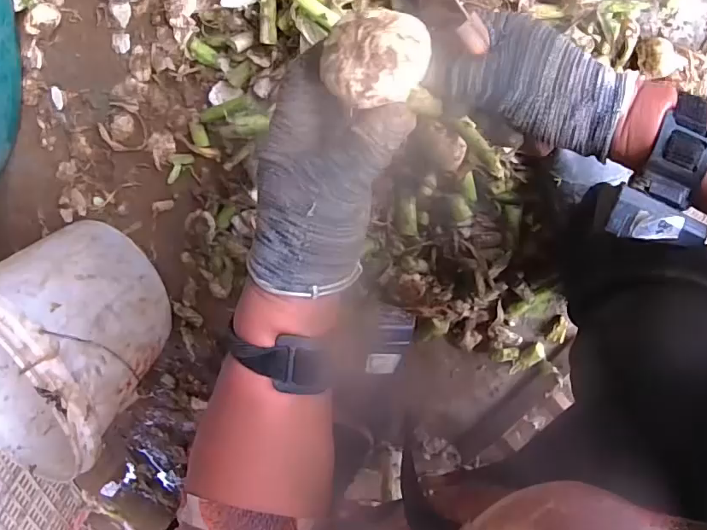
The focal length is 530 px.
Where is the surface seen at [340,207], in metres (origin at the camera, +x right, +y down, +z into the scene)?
(-0.007, -0.029, 0.262)

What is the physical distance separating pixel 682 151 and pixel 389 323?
19.6 cm

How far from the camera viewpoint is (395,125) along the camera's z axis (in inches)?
10.02

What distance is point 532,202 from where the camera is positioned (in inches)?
20.10

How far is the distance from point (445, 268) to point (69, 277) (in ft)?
1.391

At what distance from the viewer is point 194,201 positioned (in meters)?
0.590

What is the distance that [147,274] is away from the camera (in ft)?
2.108

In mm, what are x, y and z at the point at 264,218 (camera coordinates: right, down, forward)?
(-48, -24, 280)

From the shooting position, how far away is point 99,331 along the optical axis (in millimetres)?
534

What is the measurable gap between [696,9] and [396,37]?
38.9 cm

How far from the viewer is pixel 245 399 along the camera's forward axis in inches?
11.65

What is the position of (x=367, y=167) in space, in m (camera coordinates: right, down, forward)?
(0.007, -0.048, 0.255)

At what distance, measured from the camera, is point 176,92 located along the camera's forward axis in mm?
540

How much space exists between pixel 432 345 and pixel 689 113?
18.40 inches

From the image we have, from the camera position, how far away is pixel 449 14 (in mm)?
276

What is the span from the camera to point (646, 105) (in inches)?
9.77

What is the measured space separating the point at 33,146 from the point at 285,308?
1.844 ft
